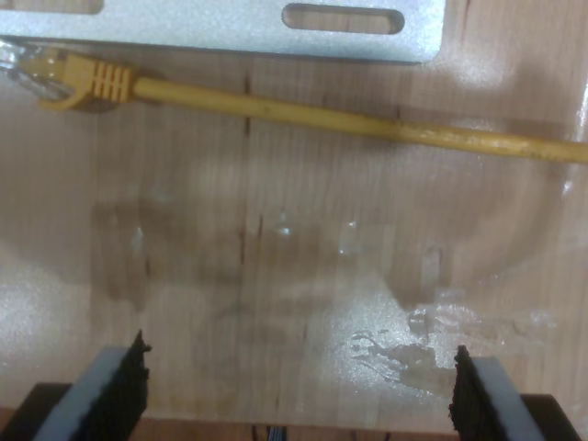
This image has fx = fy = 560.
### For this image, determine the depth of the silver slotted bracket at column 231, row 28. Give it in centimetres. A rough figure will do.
approx. 15 centimetres

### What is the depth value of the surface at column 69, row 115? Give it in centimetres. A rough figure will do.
approx. 16 centimetres

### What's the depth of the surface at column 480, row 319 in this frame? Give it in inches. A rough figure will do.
approx. 7 inches

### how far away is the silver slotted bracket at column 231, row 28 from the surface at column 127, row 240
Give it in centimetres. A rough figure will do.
approx. 7 centimetres

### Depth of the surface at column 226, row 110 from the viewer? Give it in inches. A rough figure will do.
approx. 6 inches

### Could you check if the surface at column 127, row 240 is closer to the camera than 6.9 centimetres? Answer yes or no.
no

